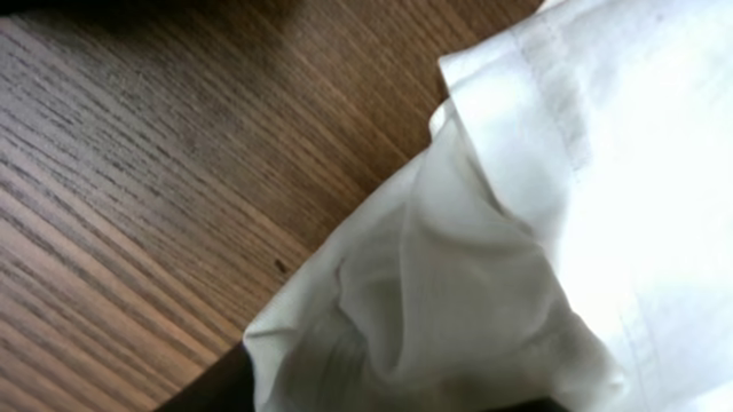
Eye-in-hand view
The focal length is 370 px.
By how much, and which way, is the white cloth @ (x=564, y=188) off to the side of the gripper? The left/right gap between the gripper fingers and the white cloth measures 4.9 cm to the right.
How far is the white cloth displaced vertically from the end effector's aim, in the end effector frame? The vertical component of the white cloth's offset from the gripper axis, in the wrist image, is 3.7 cm up.
Give the along-axis distance from the fingertip plane to the white cloth. The approach depth from the fingertips to the white cloth is about 1.2 cm.
